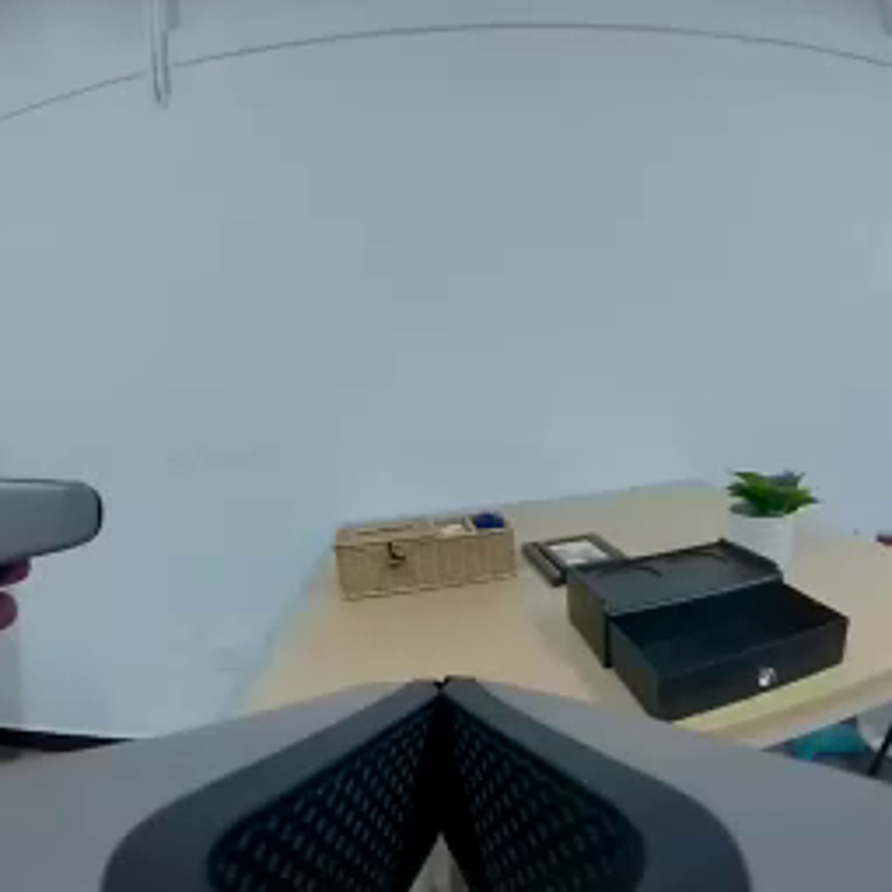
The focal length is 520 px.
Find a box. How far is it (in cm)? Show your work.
Pixel: (404, 554)
Endpoints: (336, 563), (513, 544)
Apparent size = √((513 − 336)² + (563 − 544)²) = 178 px
Actual size ≈ 30.1 cm
Distance from the camera = focal length × actual size / apparent size = 520 × 30.1 / 178 = 87.9 cm
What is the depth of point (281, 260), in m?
1.342
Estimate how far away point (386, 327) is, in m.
1.373
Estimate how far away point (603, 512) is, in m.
1.223
